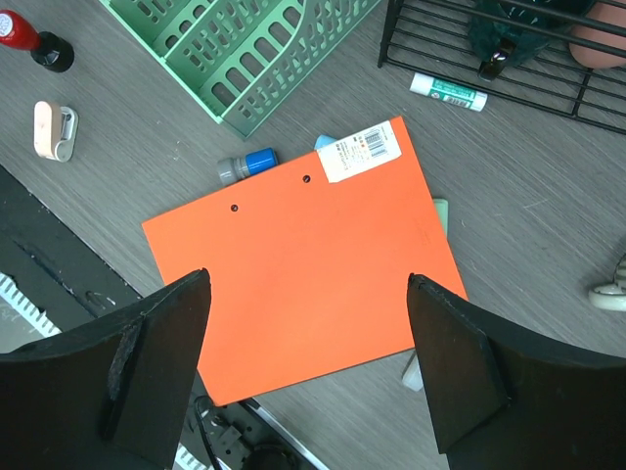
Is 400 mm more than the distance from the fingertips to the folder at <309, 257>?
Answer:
Yes
